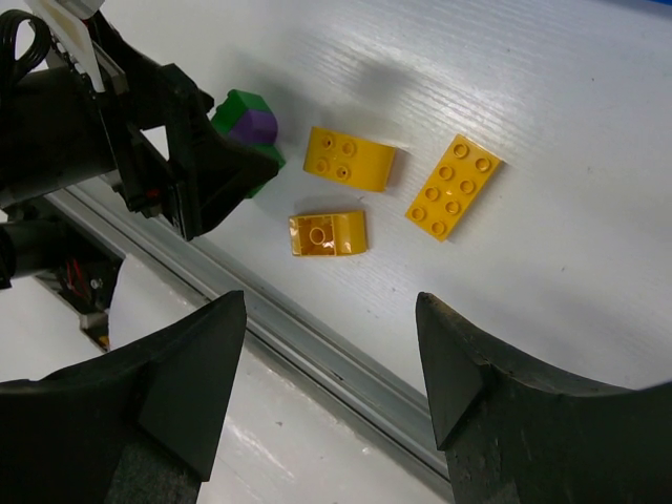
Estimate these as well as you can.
If your gaze crosses the photo side to side and lands on the green end brick at (238, 102) later than the yellow lego at (341, 158), which edge is it heading toward, left or right?
[A] left
[B] right
[A]
If the yellow lego at (341, 158) were mistakenly moved to exactly where the green end brick at (238, 102) is, would it shift to the left or right?
[A] right
[B] left
[B]
After mirroring the image top-to-bottom, which would appear higher, the purple brick at (257, 126) or the yellow brick at (328, 235)?
[A] the yellow brick
[B] the purple brick
[A]
